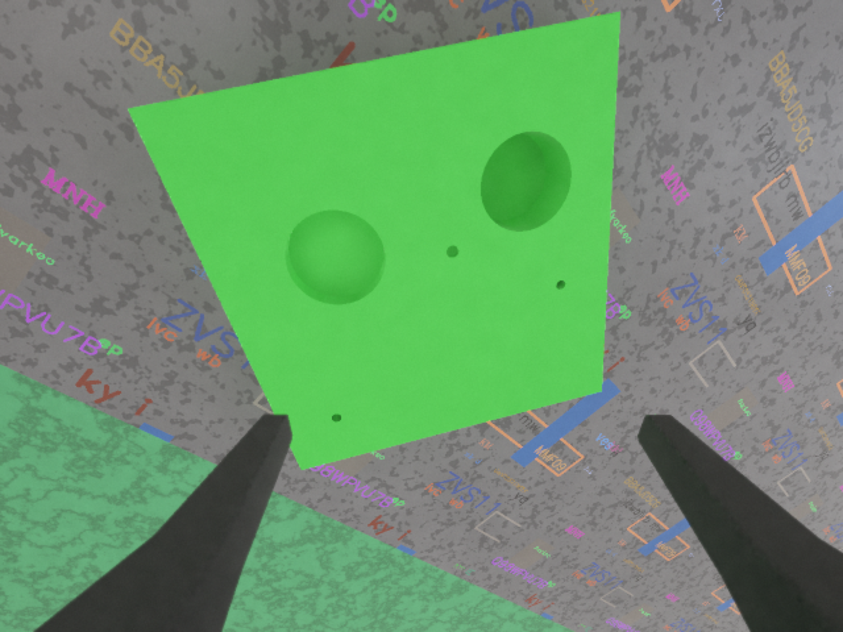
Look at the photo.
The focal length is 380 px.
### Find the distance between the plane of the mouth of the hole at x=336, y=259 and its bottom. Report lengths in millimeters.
9

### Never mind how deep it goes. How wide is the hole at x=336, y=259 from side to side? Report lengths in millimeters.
42

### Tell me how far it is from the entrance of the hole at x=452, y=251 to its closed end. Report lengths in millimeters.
3

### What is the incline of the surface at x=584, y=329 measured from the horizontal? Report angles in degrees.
0

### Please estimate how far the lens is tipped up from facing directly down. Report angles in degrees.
28

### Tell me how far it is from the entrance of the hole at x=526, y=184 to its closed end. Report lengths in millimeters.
24

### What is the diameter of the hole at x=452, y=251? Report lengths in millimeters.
6

